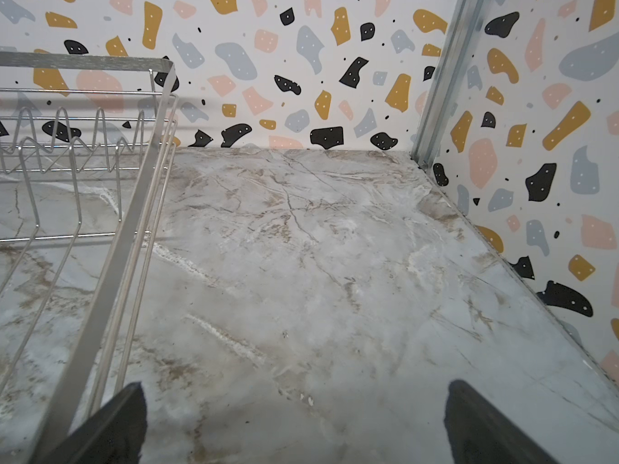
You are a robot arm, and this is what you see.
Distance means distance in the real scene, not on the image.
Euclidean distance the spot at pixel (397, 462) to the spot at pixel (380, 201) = 262 mm.
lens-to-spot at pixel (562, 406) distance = 213 mm.
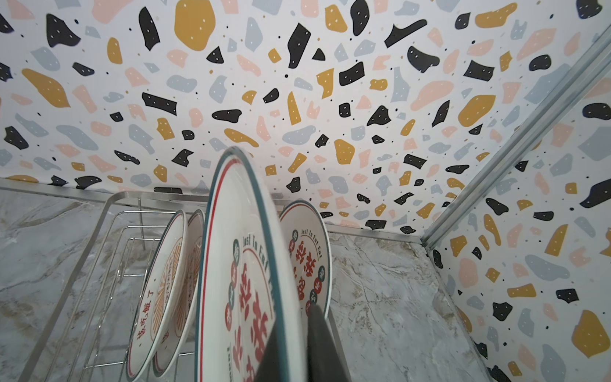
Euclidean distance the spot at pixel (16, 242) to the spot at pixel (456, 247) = 874 mm.
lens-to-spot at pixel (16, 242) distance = 380 mm.
